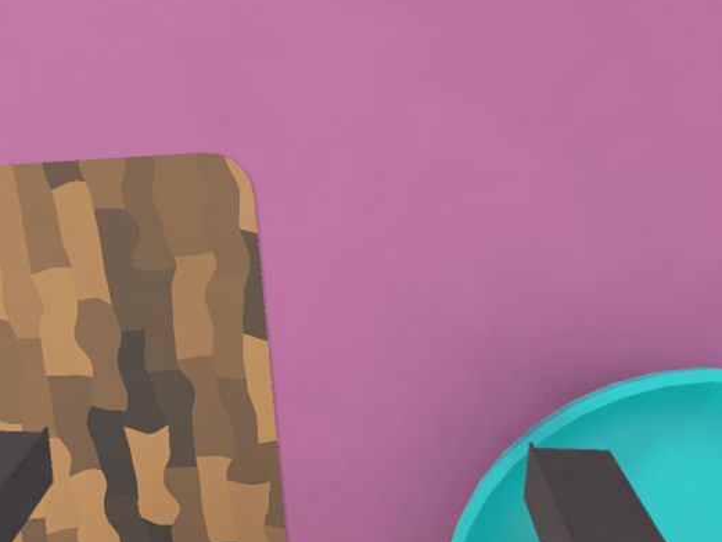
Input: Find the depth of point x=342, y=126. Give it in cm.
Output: around 18.4 centimetres
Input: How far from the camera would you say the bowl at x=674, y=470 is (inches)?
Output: around 8.2 inches
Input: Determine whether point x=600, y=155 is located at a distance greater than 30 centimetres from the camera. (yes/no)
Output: no
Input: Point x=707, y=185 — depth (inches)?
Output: around 7.5 inches
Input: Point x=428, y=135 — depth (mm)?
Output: around 185 millimetres
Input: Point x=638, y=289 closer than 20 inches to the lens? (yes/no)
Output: yes
